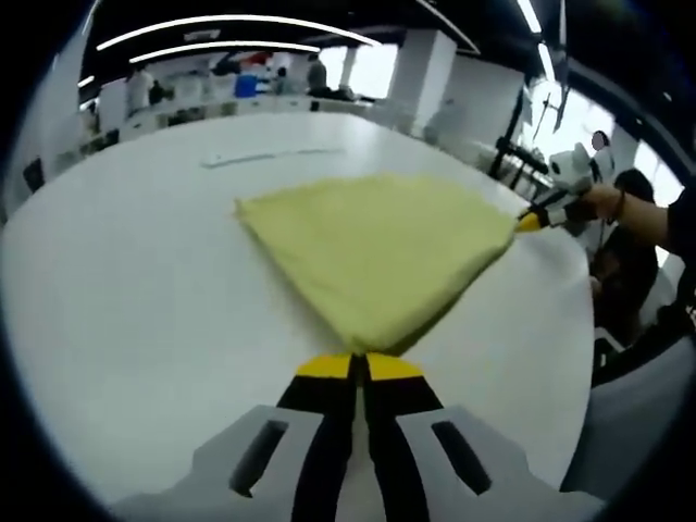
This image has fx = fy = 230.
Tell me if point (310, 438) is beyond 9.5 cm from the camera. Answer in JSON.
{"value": false}

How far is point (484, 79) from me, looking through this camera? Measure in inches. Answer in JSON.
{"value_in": 121.3}

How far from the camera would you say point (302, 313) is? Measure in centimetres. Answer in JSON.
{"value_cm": 14.7}

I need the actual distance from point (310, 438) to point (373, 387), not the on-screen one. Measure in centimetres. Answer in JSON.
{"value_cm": 3.6}

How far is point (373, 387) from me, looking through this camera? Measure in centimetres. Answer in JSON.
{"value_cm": 7.9}

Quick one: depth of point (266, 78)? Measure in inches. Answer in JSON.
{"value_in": 160.1}

